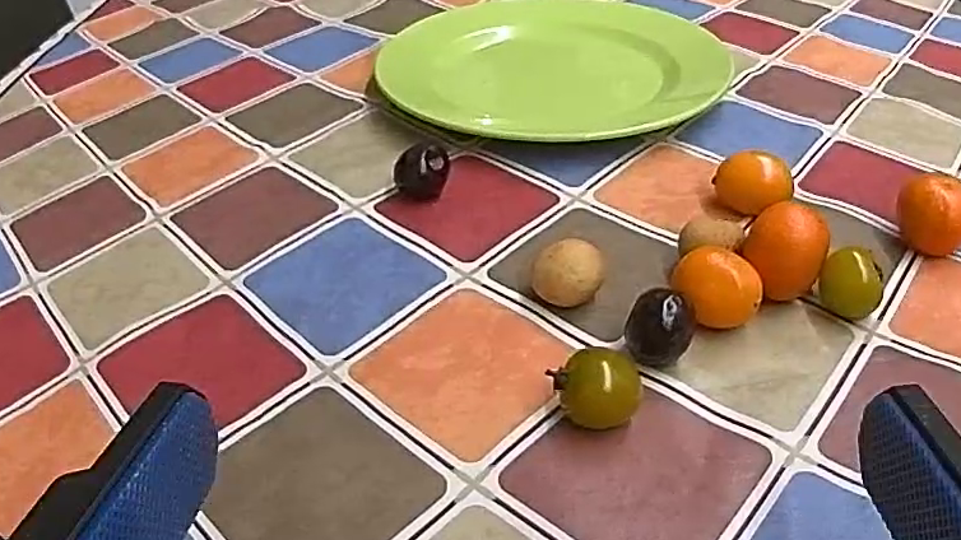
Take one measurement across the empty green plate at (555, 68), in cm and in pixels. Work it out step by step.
Real size ~ 22.3 cm
Edge pixels: (372, 70), (739, 70)
Apparent size = 739 - 372 = 367 px
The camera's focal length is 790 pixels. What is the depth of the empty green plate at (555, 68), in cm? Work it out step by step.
Depth = focal length * real size / apparent size = 790 * 22.3 / 367 = 48.0 cm
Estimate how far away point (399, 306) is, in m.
0.311
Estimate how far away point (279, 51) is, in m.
0.554
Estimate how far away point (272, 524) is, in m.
0.218
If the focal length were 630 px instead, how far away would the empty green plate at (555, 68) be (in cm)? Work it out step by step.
Depth = focal length * real size / apparent size = 630 * 22.3 / 367 = 38.3 cm
